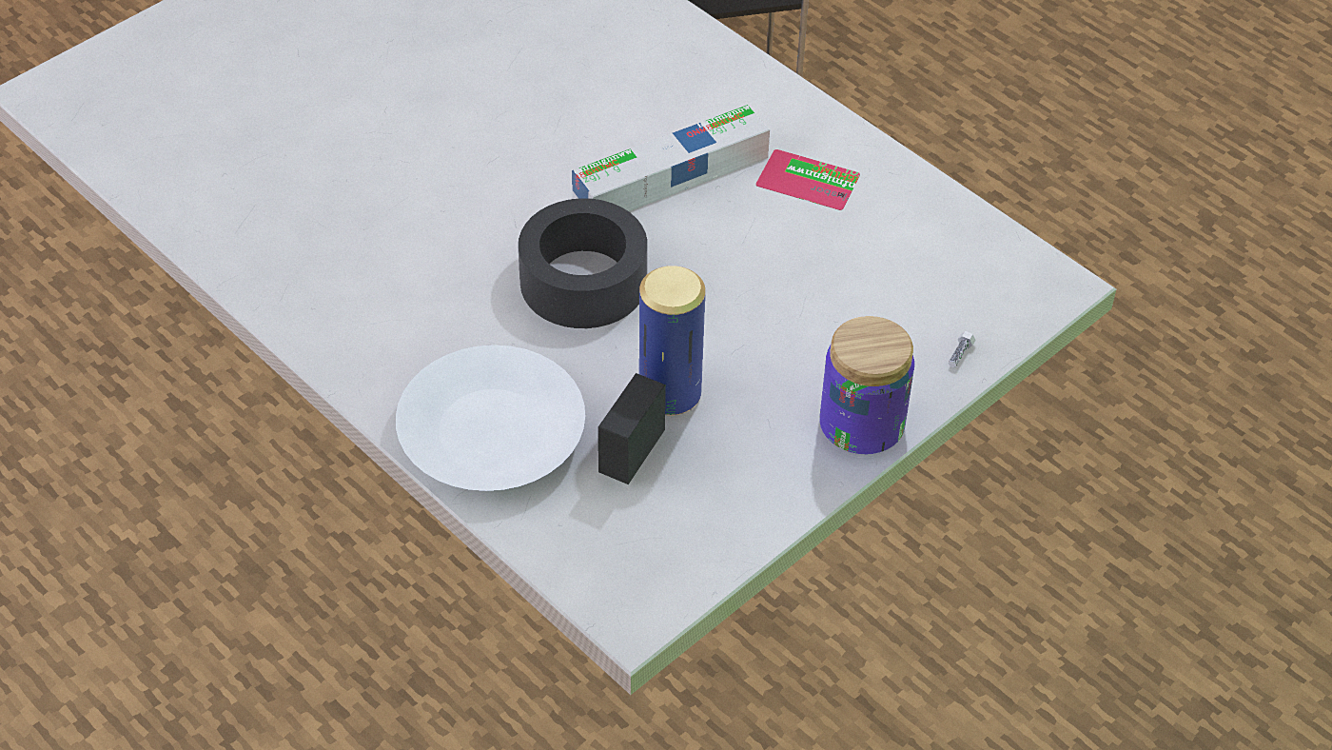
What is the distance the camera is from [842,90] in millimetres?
3285

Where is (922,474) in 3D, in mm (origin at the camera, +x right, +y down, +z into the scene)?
(339, 132, 2788)

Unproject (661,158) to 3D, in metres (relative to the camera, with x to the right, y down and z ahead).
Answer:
(-0.004, -0.198, 1.928)

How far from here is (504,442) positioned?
5.739ft

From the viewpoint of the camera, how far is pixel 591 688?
256.3 centimetres

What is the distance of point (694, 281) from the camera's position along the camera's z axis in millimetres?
1694

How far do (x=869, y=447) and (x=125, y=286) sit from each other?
1576 mm

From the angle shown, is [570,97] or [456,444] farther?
[570,97]

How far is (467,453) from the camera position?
1741 millimetres

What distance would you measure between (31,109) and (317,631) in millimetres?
845

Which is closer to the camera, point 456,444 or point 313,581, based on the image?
point 456,444

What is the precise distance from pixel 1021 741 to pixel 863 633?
0.776 ft

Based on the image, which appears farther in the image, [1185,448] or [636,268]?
[1185,448]

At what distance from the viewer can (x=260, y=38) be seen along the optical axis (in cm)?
208.7

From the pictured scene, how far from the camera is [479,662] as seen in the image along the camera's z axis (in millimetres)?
2585

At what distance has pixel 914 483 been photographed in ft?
9.115

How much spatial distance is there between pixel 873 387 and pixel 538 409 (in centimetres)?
28.8

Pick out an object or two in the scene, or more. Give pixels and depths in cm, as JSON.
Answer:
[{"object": "can", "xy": [673, 334], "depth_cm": 169.4}, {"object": "plate", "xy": [490, 418], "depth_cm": 176.6}]
